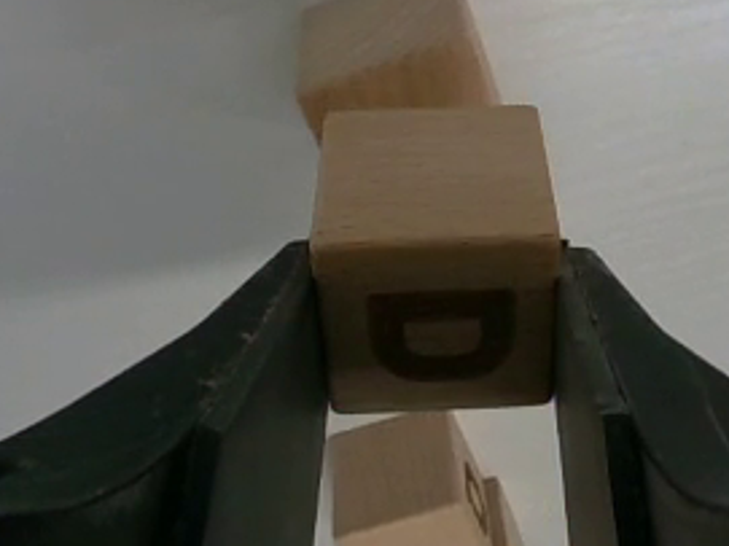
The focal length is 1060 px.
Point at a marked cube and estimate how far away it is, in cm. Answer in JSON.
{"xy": [434, 229], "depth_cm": 12.8}
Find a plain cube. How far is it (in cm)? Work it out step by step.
Pixel: (399, 41)
Edges: (299, 84), (477, 30)
Apparent span = √((477 − 299)² + (84 − 30)²) = 186 px
Real span ≈ 2.8 cm
Distance from the camera = focal length × real span / apparent span = 1060 × 2.8 / 186 = 16.0 cm
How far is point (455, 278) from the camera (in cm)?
12.9
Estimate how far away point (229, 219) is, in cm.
21.3
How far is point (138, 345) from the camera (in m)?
0.229
